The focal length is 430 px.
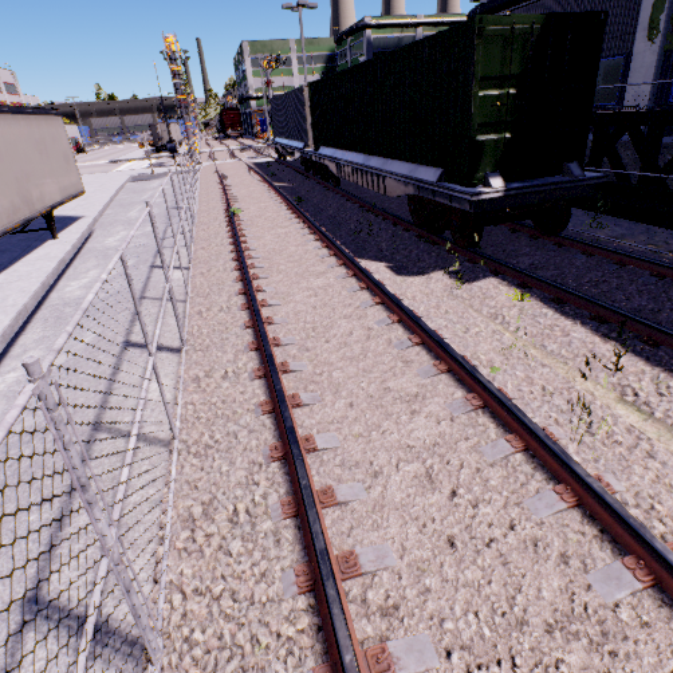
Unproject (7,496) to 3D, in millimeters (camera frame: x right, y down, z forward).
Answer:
(-3303, 1591, 4414)

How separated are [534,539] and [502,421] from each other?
1276 mm

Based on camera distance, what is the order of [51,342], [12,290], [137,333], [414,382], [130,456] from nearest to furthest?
[130,456], [414,382], [137,333], [51,342], [12,290]

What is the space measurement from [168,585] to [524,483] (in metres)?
2.85

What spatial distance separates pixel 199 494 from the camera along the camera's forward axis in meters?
3.88

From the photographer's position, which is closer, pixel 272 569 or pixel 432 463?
pixel 272 569

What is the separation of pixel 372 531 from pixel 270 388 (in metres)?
2.15

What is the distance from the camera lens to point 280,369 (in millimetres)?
5318

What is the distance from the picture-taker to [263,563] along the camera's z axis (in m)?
3.18

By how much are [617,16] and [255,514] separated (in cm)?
1902

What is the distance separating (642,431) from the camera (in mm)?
4281

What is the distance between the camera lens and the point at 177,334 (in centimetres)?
693

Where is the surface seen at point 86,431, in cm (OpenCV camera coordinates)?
(-283, 105, 493)

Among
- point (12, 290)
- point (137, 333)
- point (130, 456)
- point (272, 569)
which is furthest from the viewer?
point (12, 290)

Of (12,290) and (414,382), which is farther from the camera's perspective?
(12,290)

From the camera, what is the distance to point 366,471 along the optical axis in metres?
3.88

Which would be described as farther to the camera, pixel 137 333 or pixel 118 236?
pixel 118 236

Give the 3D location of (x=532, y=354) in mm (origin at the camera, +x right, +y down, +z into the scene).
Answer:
(2519, 214, 5540)

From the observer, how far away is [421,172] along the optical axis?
9025 mm

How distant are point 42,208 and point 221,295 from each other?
808cm

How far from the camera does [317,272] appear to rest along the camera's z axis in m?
8.56

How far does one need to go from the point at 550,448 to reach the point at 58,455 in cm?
490

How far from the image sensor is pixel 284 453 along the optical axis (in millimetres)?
4060
